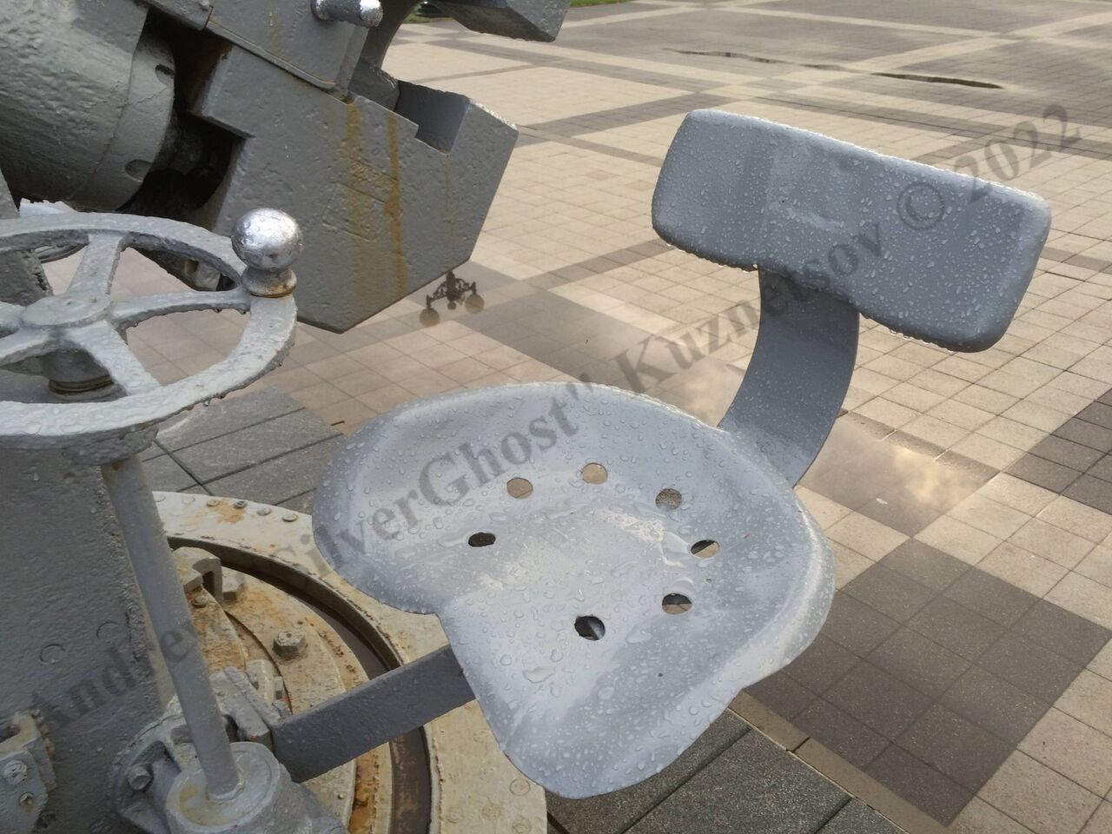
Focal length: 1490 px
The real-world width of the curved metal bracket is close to 0.1 m.
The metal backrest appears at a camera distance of 1.3 m.
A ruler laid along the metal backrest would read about 0.3 m.
